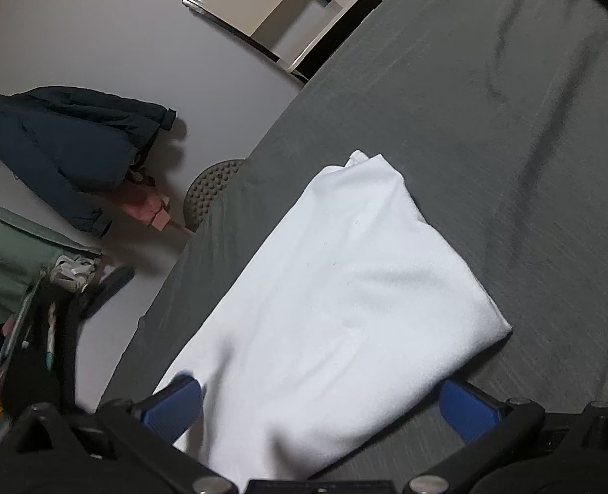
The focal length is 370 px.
(1) Say whether the grey bedsheet located at (539, 147) sits closer to the lens than the dark blue jacket located at (60, 147) does. Reply YES or NO.
Solution: YES
(2) What depth would a depth sensor at the camera report for the folded white garment located at (340, 306) (centimetres)? Digits only.
Solution: 20.0
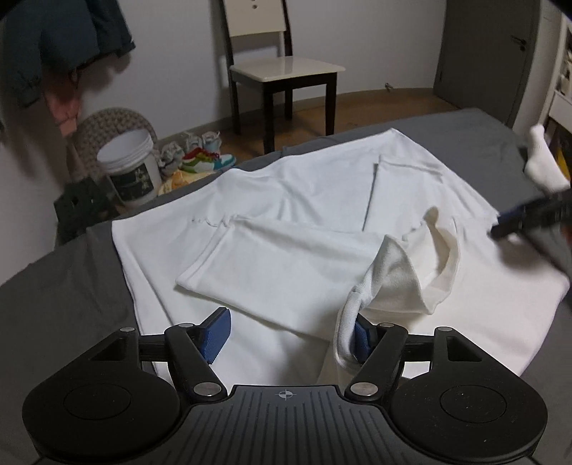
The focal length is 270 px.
(3) Say whether the sneakers located at (200, 154) sits closer to the lens than the whole chair located at (282, 72) does. Reply YES or NO.
Solution: NO
(4) What depth would a depth sensor at the camera report for the grey bed located at (64, 286) (centimetres)? Digits only.
Solution: 23.6
